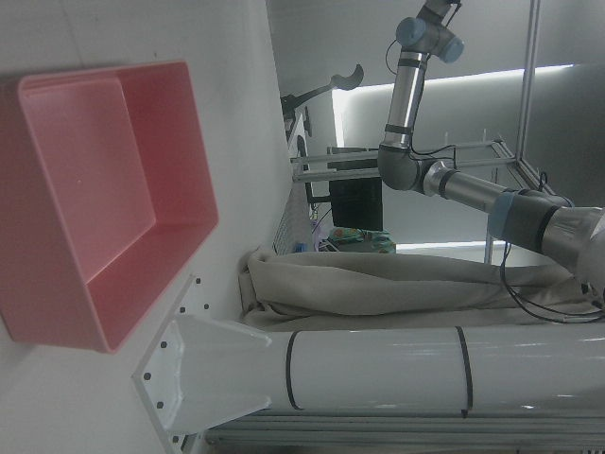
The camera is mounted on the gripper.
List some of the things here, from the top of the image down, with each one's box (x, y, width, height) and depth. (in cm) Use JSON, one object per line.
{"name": "metal frame", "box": [515, 0, 26, 161], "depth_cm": 151.3}
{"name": "pink plastic bin", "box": [0, 61, 217, 291], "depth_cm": 56.1}
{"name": "metal frame", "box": [290, 141, 226, 42], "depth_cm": 190.8}
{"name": "beige cloth", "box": [240, 249, 355, 82], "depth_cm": 103.3}
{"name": "white cylindrical post", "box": [164, 317, 441, 115], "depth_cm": 68.1}
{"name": "metal frame", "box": [205, 411, 400, 39], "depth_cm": 80.3}

